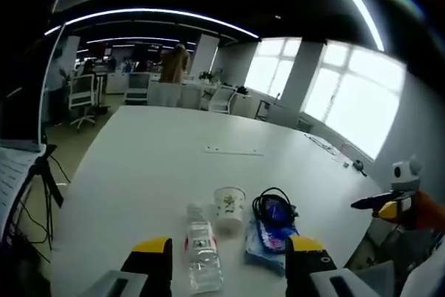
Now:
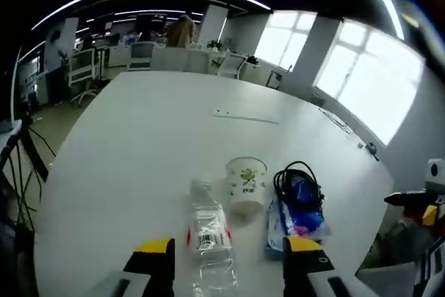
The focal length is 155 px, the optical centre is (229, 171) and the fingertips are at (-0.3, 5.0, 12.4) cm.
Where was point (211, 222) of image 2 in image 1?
[202, 232]
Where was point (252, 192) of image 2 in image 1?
[232, 212]
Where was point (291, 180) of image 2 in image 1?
[266, 203]
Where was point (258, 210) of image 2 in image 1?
[238, 227]
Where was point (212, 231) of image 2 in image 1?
[203, 238]
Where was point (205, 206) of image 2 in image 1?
[198, 222]
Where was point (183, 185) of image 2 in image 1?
[179, 207]
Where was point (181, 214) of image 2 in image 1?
[178, 228]
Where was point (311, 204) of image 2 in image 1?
[285, 221]
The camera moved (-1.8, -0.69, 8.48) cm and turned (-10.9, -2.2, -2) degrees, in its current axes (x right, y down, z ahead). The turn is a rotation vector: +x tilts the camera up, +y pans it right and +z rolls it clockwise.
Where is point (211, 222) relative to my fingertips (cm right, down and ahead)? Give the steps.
In image 1: (202, 232)
Lens distortion: too large to triangulate
Depth ~ 17.0 cm
Right of the camera ~ -2.0 cm
Down from the camera ~ 5.8 cm
Offset = (right, down, depth) - fingertips = (-2.0, 5.8, 17.0) - (-0.3, 5.0, 12.4) = (-1.7, 0.8, 4.6) cm
Is that point where the fingertips would close? no
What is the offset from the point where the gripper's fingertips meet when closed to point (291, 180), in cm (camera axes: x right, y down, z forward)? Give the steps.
In image 1: (266, 203)
Lens distortion: too large to triangulate
Depth ~ 29.5 cm
Right of the camera ~ 12.6 cm
Down from the camera ~ 1.8 cm
Offset = (right, down, depth) - fingertips = (12.6, 1.8, 29.5) - (-0.3, 5.0, 12.4) = (12.9, -3.2, 17.1) cm
Is that point where the fingertips would close? no
